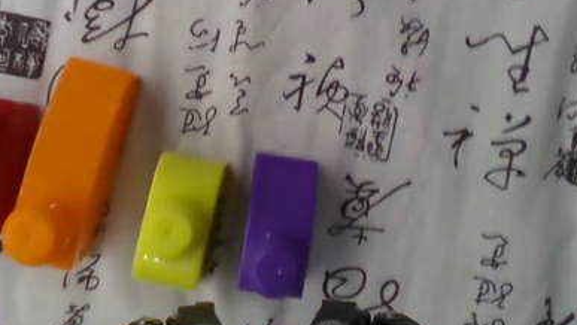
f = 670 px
1. For the log: distance between the purple brick seen at x=281, y=224 and point x=39, y=257? Reply in plain English.
105 mm
2. Where along the depth axis is the orange brick seen at x=73, y=161, counting from the camera? Reply in plain English.
About 303 mm from the camera.
3. Give me the range from the camera to the purple brick seen at x=281, y=224. Reply in plain English.
Somewhere near 308 mm.
4. How far from the camera would you say point x=570, y=234 is? Reply in plain English.
I'd estimate 350 mm.
5. Is point x=515, y=212 nearer to the point the photo was taken from than the yellow brick seen at x=179, y=219? Answer yes or no.
no
6. Which of these is closer to the viewer: point x=108, y=216 or point x=39, y=257? Reply in plain English.
Point x=39, y=257 is nearer.
7. I'd like the distance from the camera to point x=336, y=43. Reply in plain English.
The camera is 342 mm from point x=336, y=43.
